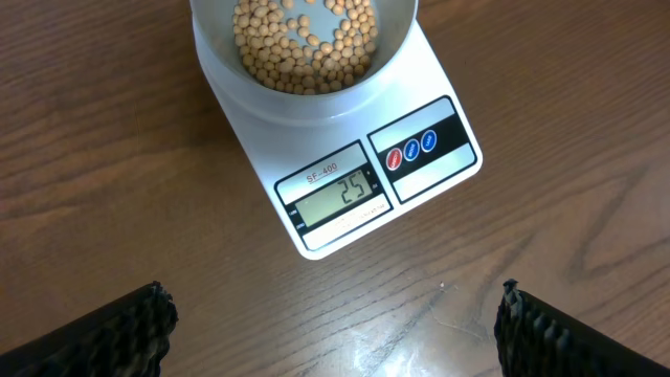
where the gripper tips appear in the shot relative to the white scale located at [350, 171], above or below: below
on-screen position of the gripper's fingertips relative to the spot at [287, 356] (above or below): above
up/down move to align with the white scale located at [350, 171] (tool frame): 0.021 metres down
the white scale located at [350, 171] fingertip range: 0.150 metres
